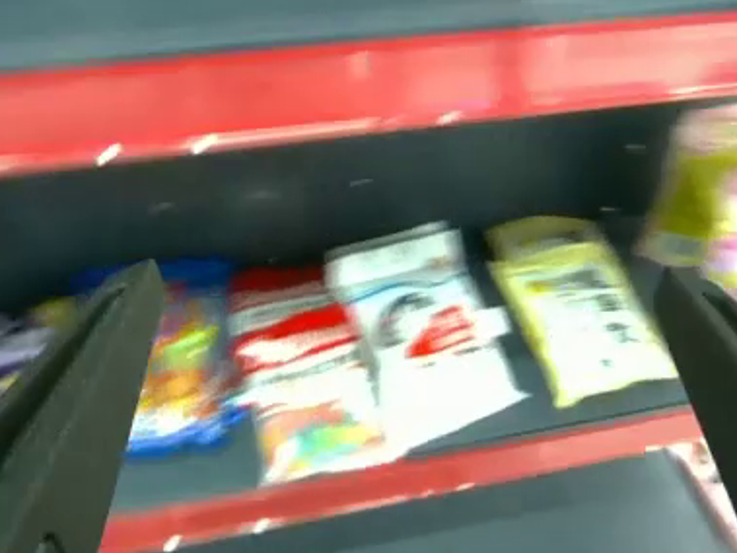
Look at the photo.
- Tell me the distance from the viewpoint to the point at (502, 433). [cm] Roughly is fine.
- 62 cm.
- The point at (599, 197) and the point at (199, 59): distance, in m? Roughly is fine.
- 0.65 m.
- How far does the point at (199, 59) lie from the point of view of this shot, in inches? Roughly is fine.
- 11 in.
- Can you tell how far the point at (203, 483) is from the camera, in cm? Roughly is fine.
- 57 cm.
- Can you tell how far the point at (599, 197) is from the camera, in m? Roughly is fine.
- 0.82 m.
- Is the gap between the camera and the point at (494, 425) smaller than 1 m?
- Yes.
